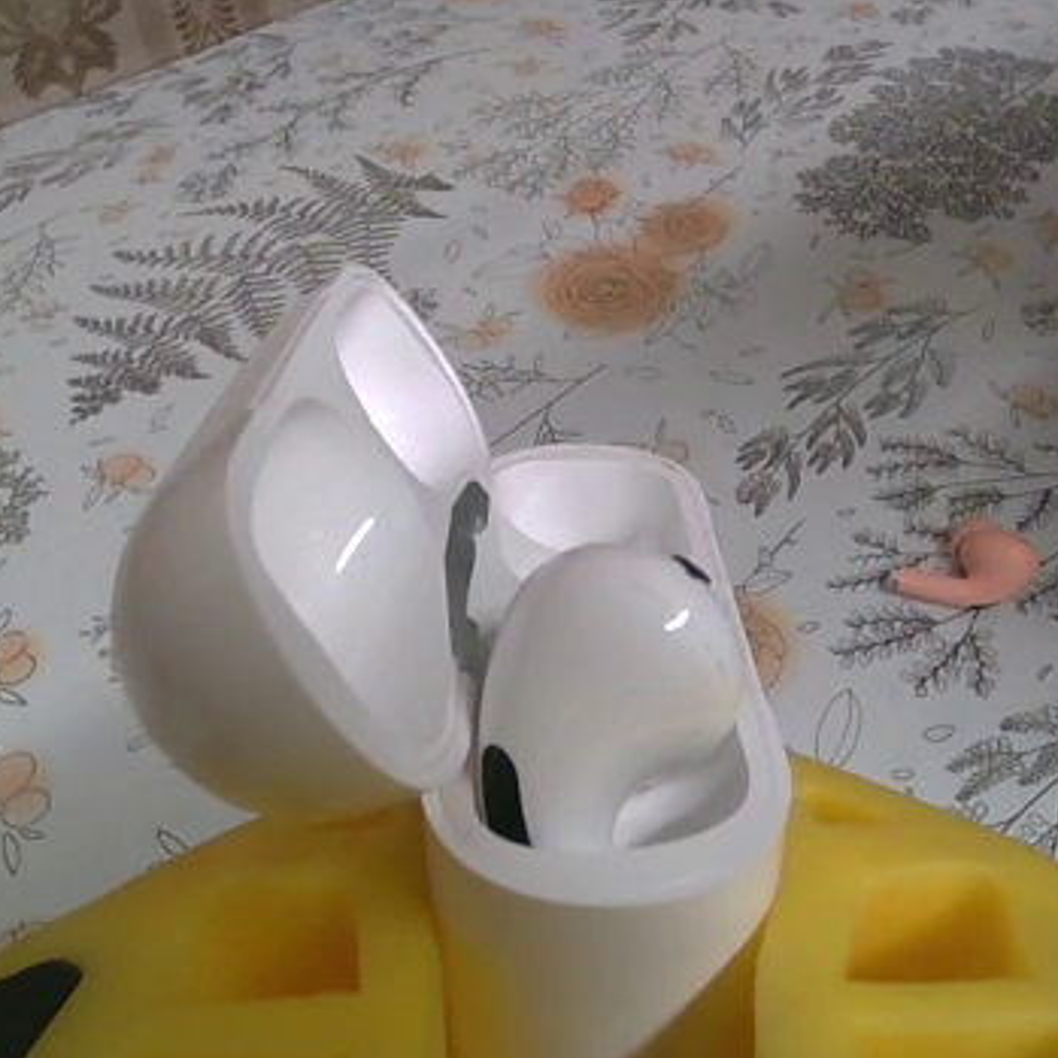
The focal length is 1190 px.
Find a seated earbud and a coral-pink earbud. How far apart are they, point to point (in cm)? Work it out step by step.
Seated earbud: pixel (613, 686), depth ~ 6.5 cm
Coral-pink earbud: pixel (998, 559), depth ~ 26.4 cm
Offset across the image ~ 9.6 cm
Depth offset = 26.4 - 6.5 = 19.9 cm
Total distance = sqrt(offset across the image**2 + depth offset**2) = sqrt(9.6**2 + 19.9**2) = 22.1 cm
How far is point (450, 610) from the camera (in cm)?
7.6
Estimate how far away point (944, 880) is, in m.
0.068
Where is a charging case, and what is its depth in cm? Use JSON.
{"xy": [283, 635], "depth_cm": 5.7}
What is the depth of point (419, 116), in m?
0.472
